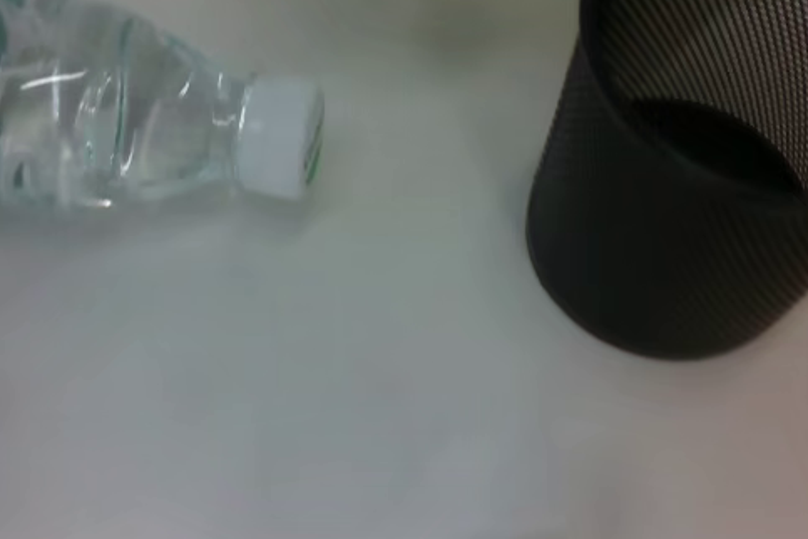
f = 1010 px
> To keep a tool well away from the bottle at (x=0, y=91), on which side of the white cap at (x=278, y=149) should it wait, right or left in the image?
Right.
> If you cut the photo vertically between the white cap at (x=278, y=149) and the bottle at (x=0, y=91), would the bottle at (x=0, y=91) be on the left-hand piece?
Yes.
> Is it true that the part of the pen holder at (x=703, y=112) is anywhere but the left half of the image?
Yes.
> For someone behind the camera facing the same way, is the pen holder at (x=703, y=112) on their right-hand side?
Yes.
